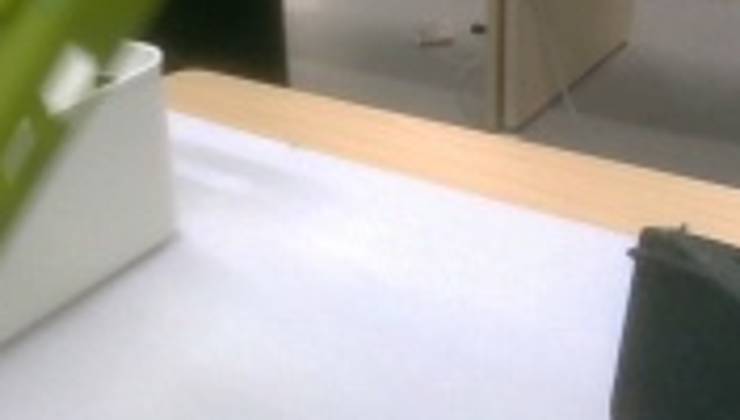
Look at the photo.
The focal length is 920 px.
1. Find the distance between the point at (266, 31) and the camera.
161.3 cm
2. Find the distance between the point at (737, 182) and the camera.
180.8 cm
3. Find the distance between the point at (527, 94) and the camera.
203.1 cm
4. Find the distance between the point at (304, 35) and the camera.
263.3 cm
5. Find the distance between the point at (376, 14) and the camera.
269.1 cm
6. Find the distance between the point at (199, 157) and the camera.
51.9 cm
